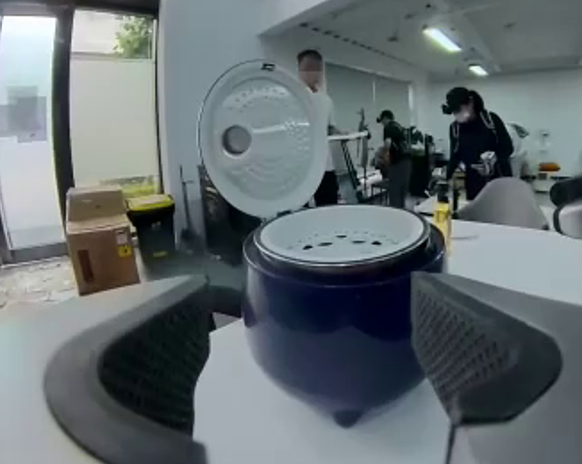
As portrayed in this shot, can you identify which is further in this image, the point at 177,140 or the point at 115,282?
the point at 177,140

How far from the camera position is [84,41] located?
2.743m

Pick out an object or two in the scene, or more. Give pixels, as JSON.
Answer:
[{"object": "tray", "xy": [347, 234]}, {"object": "cooker", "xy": [343, 318]}]

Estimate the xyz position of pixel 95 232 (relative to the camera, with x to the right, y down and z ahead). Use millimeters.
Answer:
(-2074, 112, 2672)

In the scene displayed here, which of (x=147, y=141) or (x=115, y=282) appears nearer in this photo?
(x=115, y=282)

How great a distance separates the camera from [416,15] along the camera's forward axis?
139.95 inches

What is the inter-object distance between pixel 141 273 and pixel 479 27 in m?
7.525

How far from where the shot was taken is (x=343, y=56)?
5.386m

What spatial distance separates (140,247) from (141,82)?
7.939ft

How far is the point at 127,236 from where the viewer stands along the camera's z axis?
2.899 meters

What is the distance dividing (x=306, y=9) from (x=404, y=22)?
236.3 cm

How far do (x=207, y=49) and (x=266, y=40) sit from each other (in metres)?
1.203

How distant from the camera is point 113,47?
301.0cm

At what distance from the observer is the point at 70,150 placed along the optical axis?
316.4 centimetres

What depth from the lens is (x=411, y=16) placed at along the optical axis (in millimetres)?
3674

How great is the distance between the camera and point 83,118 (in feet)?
10.319

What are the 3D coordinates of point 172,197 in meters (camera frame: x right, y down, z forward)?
(-1.739, -0.449, 3.859)

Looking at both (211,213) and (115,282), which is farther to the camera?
(211,213)
